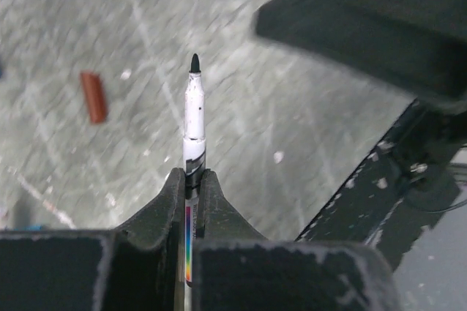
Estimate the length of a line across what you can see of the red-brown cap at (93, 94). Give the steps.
Real size: about 4.3 cm
Edge pixels: (88, 70), (100, 123)
Size in pixels = sqrt((100 - 88)^2 + (123 - 70)^2) = 54 px
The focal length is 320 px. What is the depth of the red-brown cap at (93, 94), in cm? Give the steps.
Distance = focal length * real size / size in pixels = 320 * 4.3 / 54 = 25.5 cm
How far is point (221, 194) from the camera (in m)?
0.111
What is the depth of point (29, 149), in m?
0.246
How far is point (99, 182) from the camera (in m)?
0.260
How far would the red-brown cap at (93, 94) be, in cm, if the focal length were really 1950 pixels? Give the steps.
Distance = focal length * real size / size in pixels = 1950 * 4.3 / 54 = 155.3 cm
